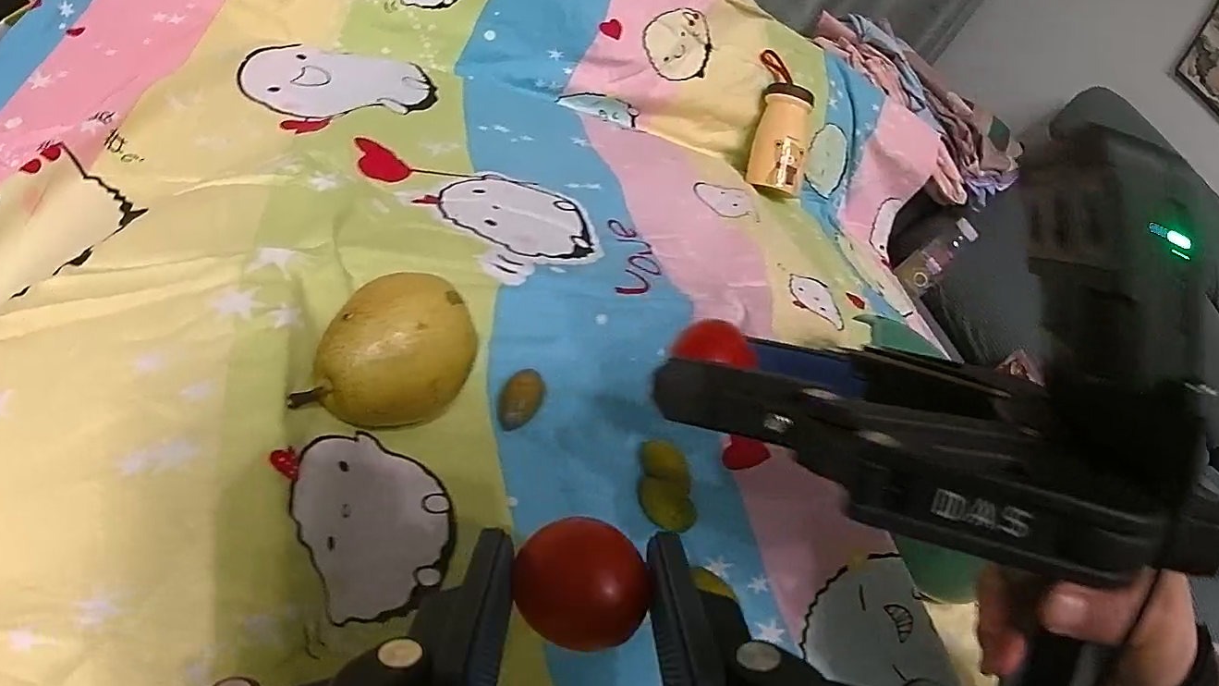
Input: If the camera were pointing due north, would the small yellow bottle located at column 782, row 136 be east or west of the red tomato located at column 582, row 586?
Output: east
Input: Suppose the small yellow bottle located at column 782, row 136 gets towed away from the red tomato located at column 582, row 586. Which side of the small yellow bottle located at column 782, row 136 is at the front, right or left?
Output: right
